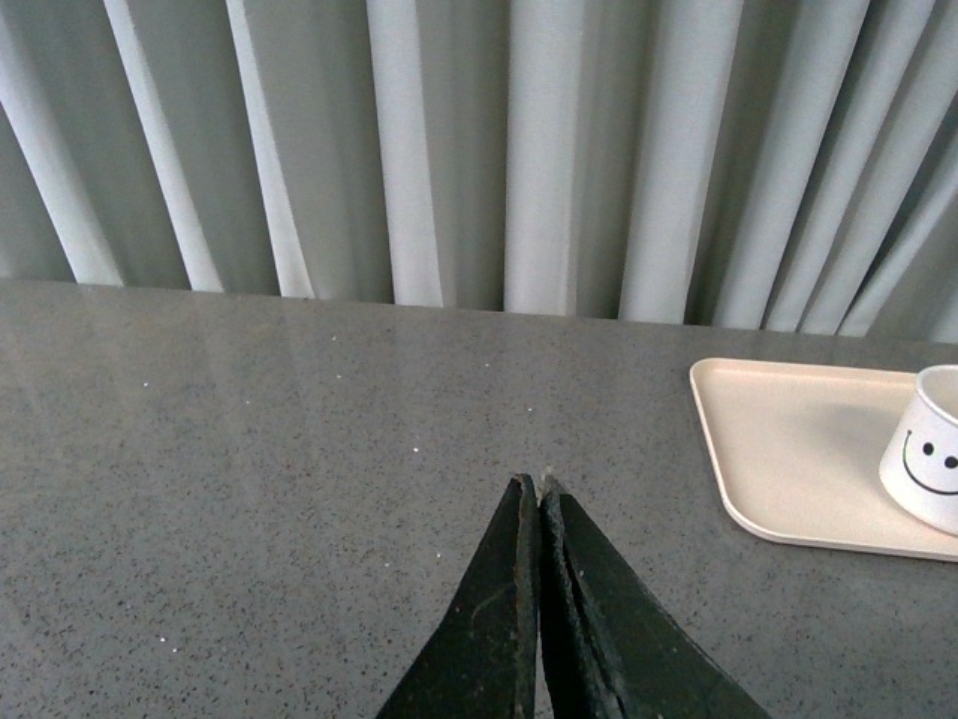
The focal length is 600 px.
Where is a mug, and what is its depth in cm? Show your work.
Position in the image: (919, 463)
Edges: (919, 373), (919, 517)
Size in pixels = 517 - 373 = 144 px
Actual size ≈ 9.8 cm
Depth = focal length × actual size / size in pixels = 600 × 9.8 / 144 = 40.8 cm
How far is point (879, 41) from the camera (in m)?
0.469
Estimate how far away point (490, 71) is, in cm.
56.3
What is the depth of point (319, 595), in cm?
35.2
